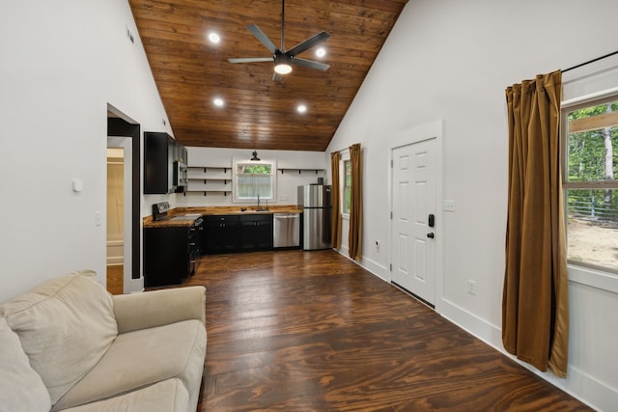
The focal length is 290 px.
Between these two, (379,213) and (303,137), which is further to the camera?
(303,137)

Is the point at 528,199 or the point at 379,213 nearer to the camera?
the point at 528,199

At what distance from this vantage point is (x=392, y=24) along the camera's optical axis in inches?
160

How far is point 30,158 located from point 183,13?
2899 millimetres

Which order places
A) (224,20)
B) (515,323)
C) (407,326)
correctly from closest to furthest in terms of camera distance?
(515,323)
(407,326)
(224,20)

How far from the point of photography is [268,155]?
273 inches

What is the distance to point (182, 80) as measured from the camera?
4.54 meters

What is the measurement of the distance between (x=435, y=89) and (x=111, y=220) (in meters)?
5.74

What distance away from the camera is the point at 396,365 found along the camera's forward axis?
2.22 m

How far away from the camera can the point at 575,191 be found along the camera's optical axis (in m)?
2.01

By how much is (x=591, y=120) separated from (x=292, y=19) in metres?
3.40

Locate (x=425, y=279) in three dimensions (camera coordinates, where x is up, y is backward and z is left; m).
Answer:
(-0.88, -3.44, -1.40)

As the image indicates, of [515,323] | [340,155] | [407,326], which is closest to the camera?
[515,323]

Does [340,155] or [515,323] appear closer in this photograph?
[515,323]

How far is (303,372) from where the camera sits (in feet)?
6.95

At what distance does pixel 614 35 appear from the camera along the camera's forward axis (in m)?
1.72

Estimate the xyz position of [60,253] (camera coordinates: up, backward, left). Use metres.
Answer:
(-0.33, -1.98, 1.72)

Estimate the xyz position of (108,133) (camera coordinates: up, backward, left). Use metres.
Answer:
(0.91, -3.60, 2.52)

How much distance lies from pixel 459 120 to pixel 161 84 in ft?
14.3

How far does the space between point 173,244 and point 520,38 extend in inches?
173

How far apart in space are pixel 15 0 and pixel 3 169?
3.12 feet

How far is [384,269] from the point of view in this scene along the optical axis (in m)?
4.34

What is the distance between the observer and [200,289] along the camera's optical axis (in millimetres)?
2178
